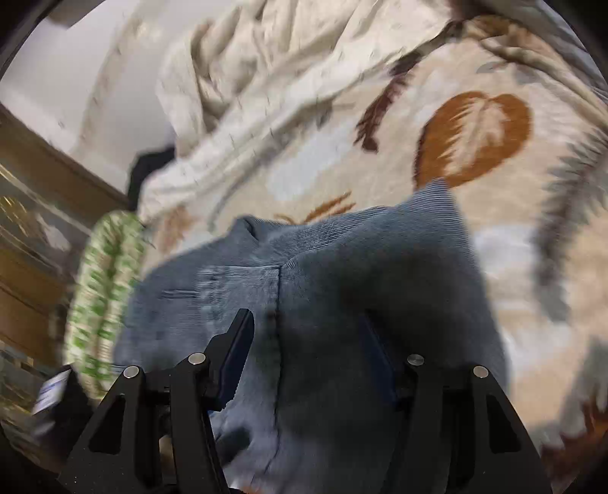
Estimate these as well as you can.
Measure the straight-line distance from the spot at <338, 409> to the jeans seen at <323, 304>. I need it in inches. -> 2.4 in
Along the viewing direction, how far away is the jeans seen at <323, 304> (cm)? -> 13.3 cm
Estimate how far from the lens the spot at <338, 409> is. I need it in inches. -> 4.0 in
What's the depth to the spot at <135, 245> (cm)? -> 46.4 cm
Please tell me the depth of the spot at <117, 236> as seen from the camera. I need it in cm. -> 43.4 cm
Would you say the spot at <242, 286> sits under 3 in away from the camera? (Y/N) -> N
